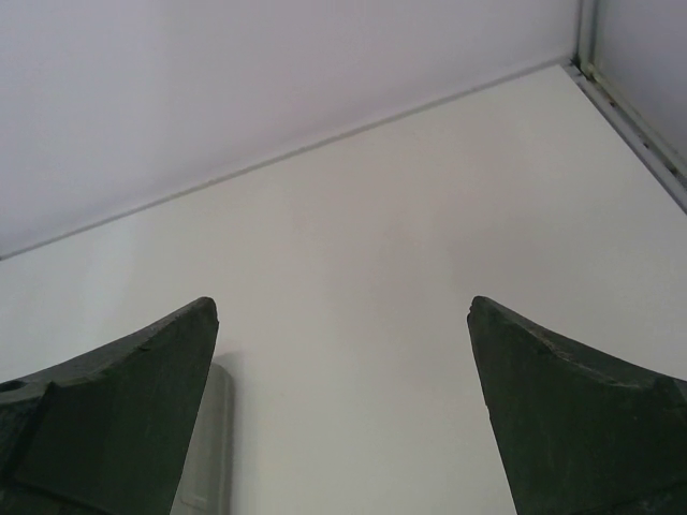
[INFO] nearest pick (point column 39, row 449, point column 276, row 269): Point column 39, row 449.
[INFO] distance point column 276, row 269 to point column 653, row 460: 51.3 centimetres.
[INFO] camera depth of point column 612, row 289: 39.5 centimetres.
[INFO] farthest of point column 653, row 460 and point column 649, row 100: Point column 649, row 100.
[INFO] foreground pick, point column 503, row 170 vs point column 405, row 152: Point column 503, row 170.
